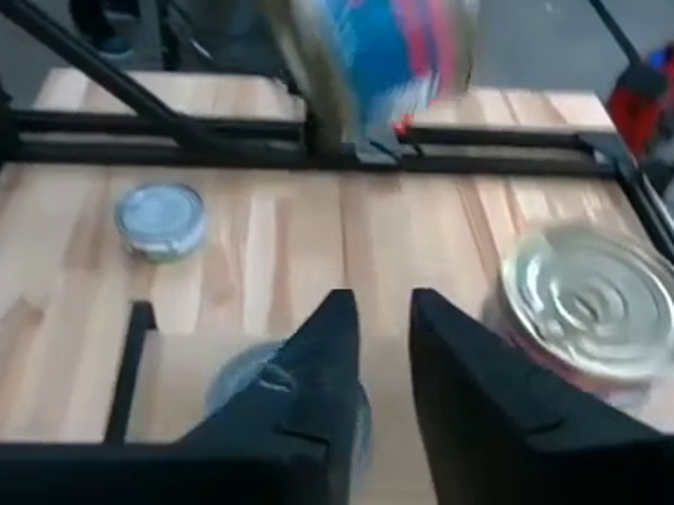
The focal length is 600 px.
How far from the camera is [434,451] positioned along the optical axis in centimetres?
9.0

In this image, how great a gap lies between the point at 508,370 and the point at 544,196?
0.681m

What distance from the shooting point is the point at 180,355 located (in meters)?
0.358

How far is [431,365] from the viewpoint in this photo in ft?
0.293

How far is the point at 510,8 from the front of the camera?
294.1 centimetres

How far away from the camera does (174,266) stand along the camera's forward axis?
59.2 centimetres

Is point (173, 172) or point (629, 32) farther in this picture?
point (629, 32)

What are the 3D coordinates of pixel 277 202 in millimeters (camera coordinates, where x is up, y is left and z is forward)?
(57, 66, 664)

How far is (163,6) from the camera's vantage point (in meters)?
1.659

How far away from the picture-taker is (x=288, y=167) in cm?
69.6

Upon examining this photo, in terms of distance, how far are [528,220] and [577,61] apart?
2.296 m

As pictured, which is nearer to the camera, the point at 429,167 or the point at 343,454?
the point at 343,454

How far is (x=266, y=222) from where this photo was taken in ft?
2.103

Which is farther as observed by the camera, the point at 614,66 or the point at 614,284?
the point at 614,66

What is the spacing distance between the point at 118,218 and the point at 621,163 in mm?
595

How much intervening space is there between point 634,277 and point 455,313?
0.688 ft

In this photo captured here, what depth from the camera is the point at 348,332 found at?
0.287 ft

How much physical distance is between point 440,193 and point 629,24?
2796mm

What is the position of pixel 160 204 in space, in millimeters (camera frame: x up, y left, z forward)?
(50, 179, 601)

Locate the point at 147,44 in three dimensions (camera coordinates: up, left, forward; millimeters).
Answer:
(610, 556, 1710)

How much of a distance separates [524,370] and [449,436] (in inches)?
0.60

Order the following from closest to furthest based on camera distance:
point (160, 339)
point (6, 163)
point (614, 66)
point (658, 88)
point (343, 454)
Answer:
point (343, 454) → point (160, 339) → point (6, 163) → point (658, 88) → point (614, 66)

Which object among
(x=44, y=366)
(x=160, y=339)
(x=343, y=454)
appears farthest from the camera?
(x=44, y=366)
